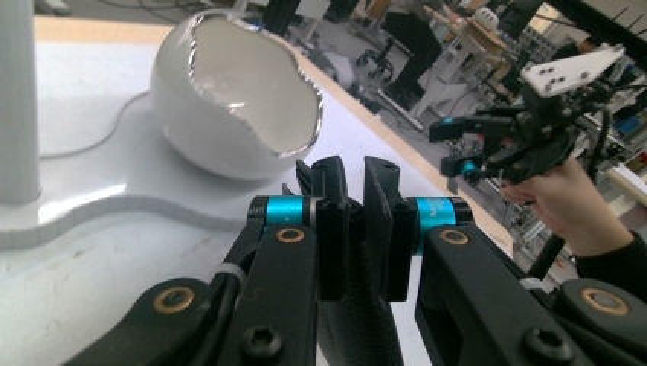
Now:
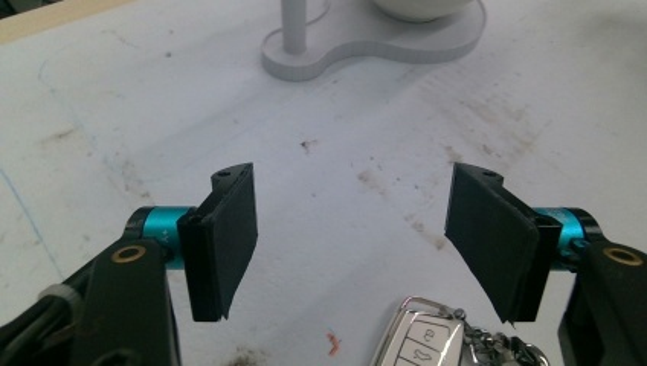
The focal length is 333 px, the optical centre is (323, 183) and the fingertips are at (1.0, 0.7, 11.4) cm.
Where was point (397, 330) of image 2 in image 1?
out of view
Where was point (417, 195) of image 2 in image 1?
out of view
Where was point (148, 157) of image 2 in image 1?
out of view
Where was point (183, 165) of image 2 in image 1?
out of view
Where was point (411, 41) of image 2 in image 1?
[212, 204]
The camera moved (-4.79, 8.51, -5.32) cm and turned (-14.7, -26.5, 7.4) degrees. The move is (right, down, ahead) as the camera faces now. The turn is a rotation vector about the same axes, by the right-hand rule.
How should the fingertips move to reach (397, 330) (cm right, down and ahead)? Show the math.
Same point in image 1: out of view, so can't triangulate
Depth ≈ 17.5 cm
Right of the camera = (x − centre x) × depth / focal length = (397 − 323) × 17.5 / 333 = 3.9 cm
Down from the camera = (y − centre y) × depth / focal length = (330 − 183) × 17.5 / 333 = 7.7 cm
Offset = (right, down, depth) − fingertips = (3.9, 7.7, 17.5) − (1.0, 0.7, 11.4) = (2.9, 7.0, 6.1) cm
Between the fingers? no
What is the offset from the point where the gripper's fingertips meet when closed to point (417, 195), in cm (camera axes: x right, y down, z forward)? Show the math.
Same point in image 1: out of view, so can't triangulate
Depth ≈ 23.5 cm
Right of the camera = (x − centre x) × depth / focal length = (417 − 323) × 23.5 / 333 = 6.6 cm
Down from the camera = (y − centre y) × depth / focal length = (195 − 183) × 23.5 / 333 = 0.8 cm
Offset = (right, down, depth) − fingertips = (6.6, 0.8, 23.5) − (1.0, 0.7, 11.4) = (5.6, 0.1, 12.1) cm
Between the fingers? no
